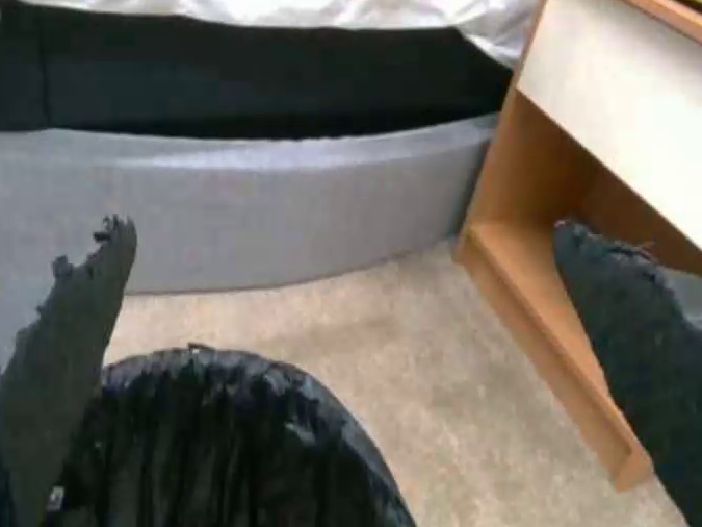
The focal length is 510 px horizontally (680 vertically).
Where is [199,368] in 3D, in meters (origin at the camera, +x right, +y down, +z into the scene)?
(-0.103, 0.053, 0.335)

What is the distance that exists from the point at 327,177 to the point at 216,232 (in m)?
0.17

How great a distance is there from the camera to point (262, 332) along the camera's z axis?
29.03 inches

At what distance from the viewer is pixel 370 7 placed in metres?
0.66

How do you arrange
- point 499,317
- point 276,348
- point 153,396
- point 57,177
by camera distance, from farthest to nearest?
point 499,317
point 276,348
point 57,177
point 153,396

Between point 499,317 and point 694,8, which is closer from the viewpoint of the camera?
point 694,8

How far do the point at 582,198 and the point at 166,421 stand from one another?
0.94 meters

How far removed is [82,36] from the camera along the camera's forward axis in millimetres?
547

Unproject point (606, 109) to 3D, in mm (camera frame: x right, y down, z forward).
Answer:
(336, -153, 695)

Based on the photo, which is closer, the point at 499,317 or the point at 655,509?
the point at 655,509

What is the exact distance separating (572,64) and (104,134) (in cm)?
64.3

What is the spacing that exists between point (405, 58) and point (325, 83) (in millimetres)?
135

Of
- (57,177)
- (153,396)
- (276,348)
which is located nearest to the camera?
(153,396)

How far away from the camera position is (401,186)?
2.739ft

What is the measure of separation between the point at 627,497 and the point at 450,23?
0.55m

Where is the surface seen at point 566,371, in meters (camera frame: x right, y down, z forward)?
(0.324, 0.122, 0.804)

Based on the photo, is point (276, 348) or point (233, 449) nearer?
point (233, 449)

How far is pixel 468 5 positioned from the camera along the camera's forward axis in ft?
2.26

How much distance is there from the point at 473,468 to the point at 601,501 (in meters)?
0.18

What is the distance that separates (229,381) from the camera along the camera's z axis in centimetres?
34.3

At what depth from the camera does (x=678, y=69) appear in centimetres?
61.6

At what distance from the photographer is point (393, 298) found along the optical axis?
2.825 ft

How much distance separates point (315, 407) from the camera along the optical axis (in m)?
0.34
